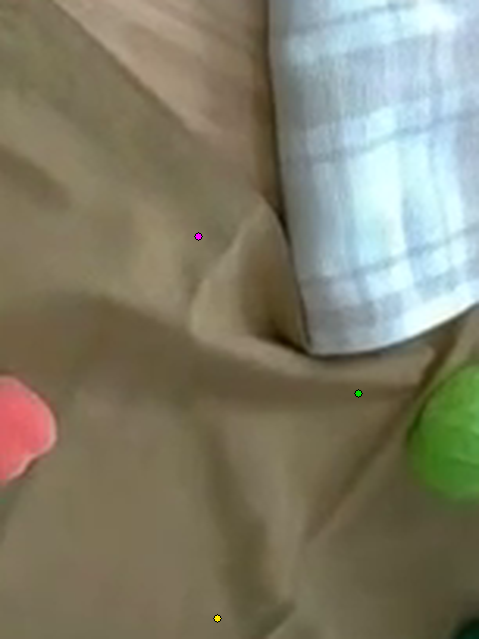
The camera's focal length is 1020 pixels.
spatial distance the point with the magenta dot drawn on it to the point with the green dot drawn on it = 92 millimetres
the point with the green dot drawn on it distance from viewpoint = 378 millimetres
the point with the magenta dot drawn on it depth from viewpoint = 329 millimetres
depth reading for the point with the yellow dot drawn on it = 386 millimetres
